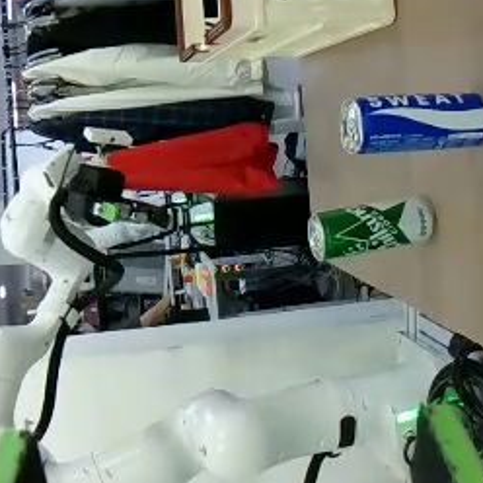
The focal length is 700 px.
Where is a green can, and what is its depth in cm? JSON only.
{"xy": [337, 232], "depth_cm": 72.9}
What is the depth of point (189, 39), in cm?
109.9
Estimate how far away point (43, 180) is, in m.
1.048
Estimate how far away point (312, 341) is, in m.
2.140
